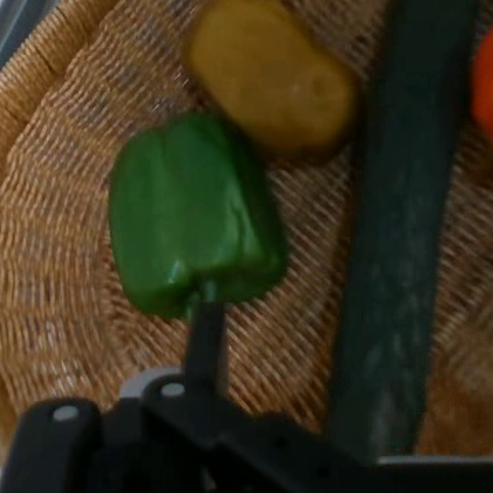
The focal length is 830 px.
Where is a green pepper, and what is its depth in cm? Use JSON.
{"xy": [194, 214], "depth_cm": 33.5}
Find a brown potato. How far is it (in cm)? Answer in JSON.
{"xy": [272, 94], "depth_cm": 36.0}
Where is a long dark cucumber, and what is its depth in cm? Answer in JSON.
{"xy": [411, 169], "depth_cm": 33.0}
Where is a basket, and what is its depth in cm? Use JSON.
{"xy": [18, 209], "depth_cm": 39.2}
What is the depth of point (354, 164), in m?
0.39
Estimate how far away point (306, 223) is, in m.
0.39
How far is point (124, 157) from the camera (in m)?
0.36
